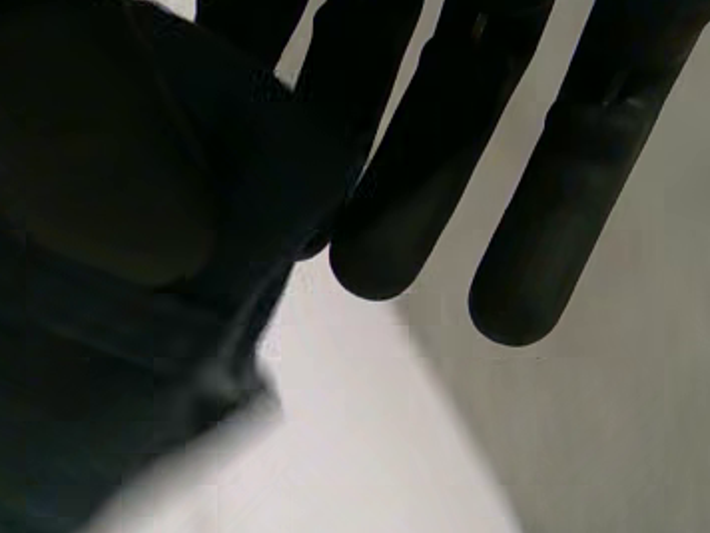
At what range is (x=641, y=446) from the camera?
0.63 meters

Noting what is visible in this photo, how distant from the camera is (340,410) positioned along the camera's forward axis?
491mm

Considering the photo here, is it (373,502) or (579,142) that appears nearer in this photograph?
(579,142)

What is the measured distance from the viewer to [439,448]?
0.61 m

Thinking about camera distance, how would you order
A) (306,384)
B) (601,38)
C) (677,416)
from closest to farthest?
(601,38)
(306,384)
(677,416)

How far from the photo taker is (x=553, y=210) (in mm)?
124

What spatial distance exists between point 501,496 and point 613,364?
5.68 inches

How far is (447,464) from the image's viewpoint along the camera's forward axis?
609 millimetres

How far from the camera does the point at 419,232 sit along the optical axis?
5.32 inches

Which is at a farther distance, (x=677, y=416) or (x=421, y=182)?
(x=677, y=416)

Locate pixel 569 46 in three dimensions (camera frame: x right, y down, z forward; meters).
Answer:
(0.155, -0.159, 0.603)

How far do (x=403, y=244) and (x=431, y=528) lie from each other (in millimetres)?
437

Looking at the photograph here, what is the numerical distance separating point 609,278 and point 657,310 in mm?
42

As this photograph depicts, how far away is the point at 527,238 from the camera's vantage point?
0.12 metres

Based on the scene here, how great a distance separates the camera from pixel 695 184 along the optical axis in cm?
59.4

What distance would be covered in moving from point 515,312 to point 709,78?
1.730ft

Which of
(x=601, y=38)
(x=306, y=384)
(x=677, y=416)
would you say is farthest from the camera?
(x=677, y=416)

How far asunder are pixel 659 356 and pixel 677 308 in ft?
0.13

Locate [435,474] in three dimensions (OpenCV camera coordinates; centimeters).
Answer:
(5.9, 15.3, 58.0)

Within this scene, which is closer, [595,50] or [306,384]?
[595,50]

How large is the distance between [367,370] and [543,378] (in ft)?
0.53

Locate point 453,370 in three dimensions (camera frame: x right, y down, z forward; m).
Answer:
(0.081, 0.087, 0.660)

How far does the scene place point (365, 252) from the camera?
133 mm
